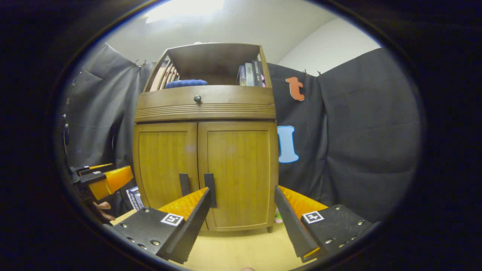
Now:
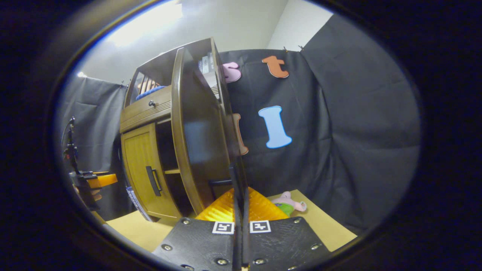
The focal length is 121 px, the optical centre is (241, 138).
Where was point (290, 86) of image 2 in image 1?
[304, 110]
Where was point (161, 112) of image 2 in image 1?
[210, 113]
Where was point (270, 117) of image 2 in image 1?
[284, 135]
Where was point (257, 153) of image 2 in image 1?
hidden
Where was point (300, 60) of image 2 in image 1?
[315, 85]
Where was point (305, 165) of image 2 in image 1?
[302, 179]
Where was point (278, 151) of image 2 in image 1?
[285, 166]
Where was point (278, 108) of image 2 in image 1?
[292, 128]
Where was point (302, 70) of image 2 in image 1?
[316, 97]
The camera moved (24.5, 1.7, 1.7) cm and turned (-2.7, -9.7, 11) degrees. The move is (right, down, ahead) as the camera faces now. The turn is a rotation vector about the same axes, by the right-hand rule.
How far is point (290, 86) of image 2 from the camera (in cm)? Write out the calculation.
In image 1: (304, 110)
Lens distortion: too large to triangulate
Estimated depth: about 77.6 cm
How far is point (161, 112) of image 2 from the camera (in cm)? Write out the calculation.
In image 1: (210, 113)
Lens distortion: too large to triangulate
Estimated depth: about 37.4 cm
